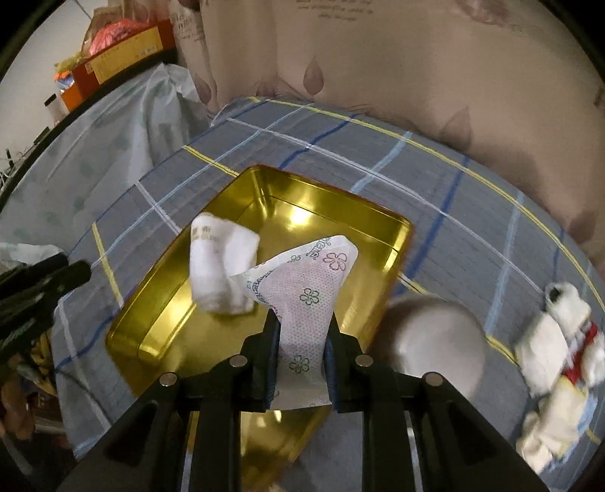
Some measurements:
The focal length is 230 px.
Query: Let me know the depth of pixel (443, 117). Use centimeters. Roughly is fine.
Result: 25 cm
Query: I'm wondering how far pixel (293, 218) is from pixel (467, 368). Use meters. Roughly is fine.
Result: 0.21 m
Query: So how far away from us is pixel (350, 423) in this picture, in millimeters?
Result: 144 mm
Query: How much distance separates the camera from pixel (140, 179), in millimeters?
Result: 322 mm
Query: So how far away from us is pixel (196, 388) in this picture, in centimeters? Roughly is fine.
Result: 7 cm
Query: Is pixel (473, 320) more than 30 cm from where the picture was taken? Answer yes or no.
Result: no
